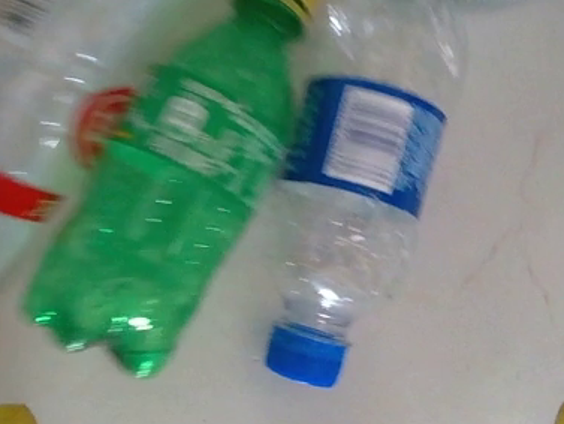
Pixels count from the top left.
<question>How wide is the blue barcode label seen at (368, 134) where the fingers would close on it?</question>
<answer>5.1 cm</answer>
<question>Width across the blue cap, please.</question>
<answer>2.0 cm</answer>
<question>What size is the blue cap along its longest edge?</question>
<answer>2.8 cm</answer>
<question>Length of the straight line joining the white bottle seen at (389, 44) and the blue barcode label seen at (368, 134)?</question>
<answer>4.0 cm</answer>
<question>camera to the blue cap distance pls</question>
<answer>21.7 cm</answer>
